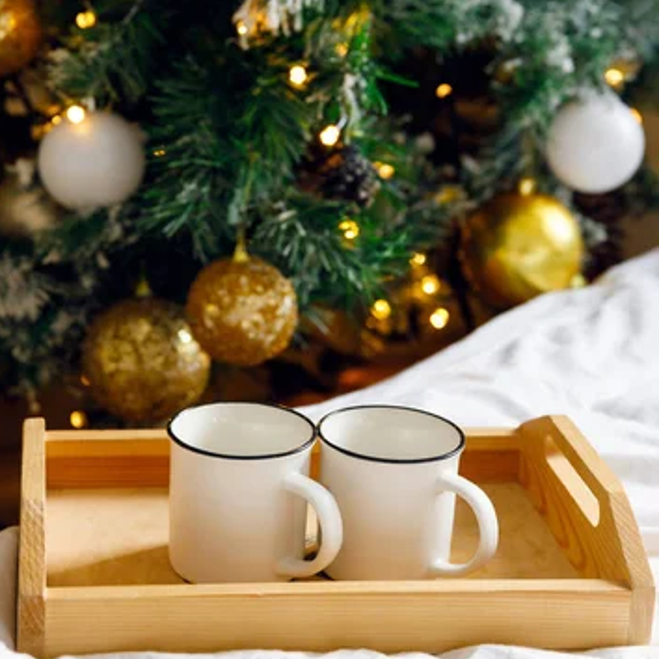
Does the second white mug at (399,492) have a width larger than 70 mm? Yes.
Determine the physical width of the white enamel mug at (244,496). A rough figure will do. Roughly 92 mm.
How long is the wooden tray? A rough figure will do. Roughly 312 mm.
